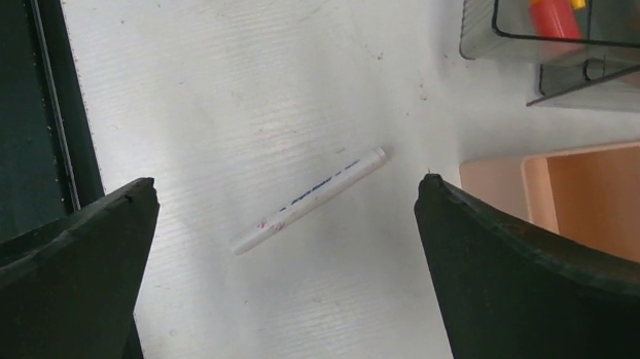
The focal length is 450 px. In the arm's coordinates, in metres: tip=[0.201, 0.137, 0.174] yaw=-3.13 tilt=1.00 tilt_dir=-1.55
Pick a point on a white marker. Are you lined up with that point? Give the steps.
White marker: pixel (363, 167)
Where the gripper would land if it went straight down: (294, 188)
Gap right in the picture ≈ 0.048 m
Gap up in the picture ≈ 0.013 m
Picture right, in the arm's axes = (cos(yaw), sin(yaw)) = (cos(-3.13), sin(-3.13)) = (-1.000, -0.012)
Picture up, in the arm's axes = (-sin(yaw), cos(yaw)) = (0.012, -1.000)
Move = gap right × picture right + gap up × picture up = 0.048 × (-1.000, -0.012) + 0.013 × (0.012, -1.000) = (-0.048, -0.014) m
Goal = tip + move = (0.201, 0.137) + (-0.048, -0.014) = (0.153, 0.123) m
Distance to move = √((-0.048)² + (-0.014)²) = 0.050 m
Lined up (within 0.02 m)? 0.050 ≥ 0.02, so no
